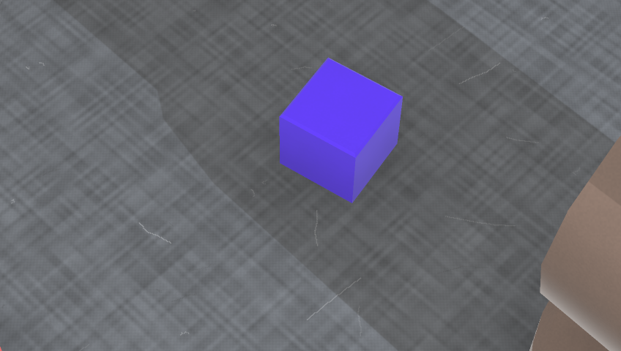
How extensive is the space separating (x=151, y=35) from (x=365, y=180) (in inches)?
4.38

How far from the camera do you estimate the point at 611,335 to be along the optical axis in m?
0.368

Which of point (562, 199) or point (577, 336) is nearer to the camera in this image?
point (577, 336)

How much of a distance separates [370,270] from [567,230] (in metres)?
0.144

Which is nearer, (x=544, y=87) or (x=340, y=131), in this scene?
(x=340, y=131)

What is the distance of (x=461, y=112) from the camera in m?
0.530

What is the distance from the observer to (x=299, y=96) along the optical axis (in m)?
0.493

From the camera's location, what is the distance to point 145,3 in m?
0.557

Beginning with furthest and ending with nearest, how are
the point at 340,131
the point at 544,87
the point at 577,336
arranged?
the point at 544,87 → the point at 340,131 → the point at 577,336

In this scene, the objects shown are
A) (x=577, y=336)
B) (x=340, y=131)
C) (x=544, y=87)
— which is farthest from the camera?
(x=544, y=87)

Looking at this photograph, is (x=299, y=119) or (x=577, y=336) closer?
(x=577, y=336)

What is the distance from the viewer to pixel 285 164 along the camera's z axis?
51.3cm

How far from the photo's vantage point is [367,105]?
491 mm

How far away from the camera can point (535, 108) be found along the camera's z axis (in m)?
0.531

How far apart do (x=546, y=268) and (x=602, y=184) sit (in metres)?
0.033

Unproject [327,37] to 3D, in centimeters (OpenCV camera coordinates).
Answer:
(0.7, -5.6, 54.9)

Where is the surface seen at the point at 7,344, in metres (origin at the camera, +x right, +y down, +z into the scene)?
(-0.105, 0.059, 0.473)

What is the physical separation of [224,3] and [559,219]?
0.163 meters

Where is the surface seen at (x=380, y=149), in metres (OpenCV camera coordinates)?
(0.026, -0.010, 0.503)

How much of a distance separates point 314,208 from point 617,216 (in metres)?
0.177

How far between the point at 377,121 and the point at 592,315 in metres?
0.143

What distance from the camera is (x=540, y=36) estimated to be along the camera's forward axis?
55.1cm

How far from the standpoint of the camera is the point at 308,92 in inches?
19.44
